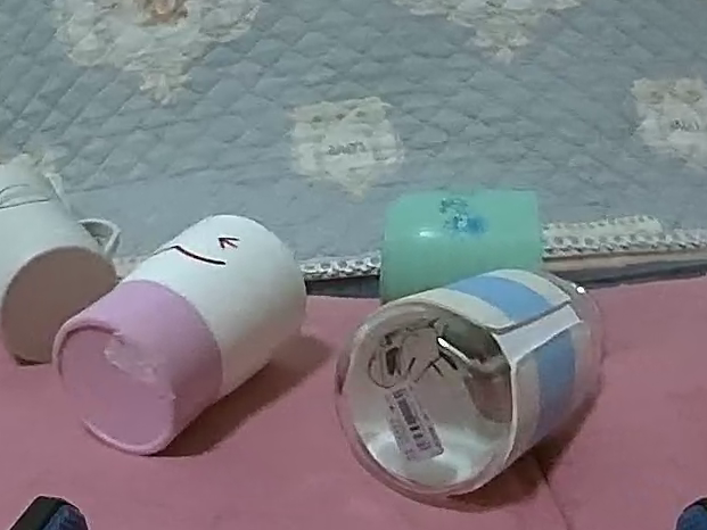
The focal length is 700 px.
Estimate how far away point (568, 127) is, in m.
0.557
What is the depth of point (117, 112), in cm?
56.4
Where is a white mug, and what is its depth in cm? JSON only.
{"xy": [33, 263], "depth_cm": 32.1}
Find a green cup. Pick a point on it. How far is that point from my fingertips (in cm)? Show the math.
Where the fingertips would meet: at (390, 490), depth ≈ 12.9 cm
Green cup: at (444, 237), depth ≈ 38.1 cm
Ahead = object depth − fingertip depth = 38.1 − 12.9 = 25.2 cm
Right of the fingertips ≈ 3.2 cm
Down from the fingertips ≈ -7.0 cm
Straight-line distance = √(ahead² + right² + down²) = √(25.2² + 3.2² + (-7.0)²) = 26.3 cm
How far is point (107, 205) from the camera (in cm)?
55.0
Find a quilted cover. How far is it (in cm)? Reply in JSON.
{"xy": [280, 42], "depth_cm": 56.0}
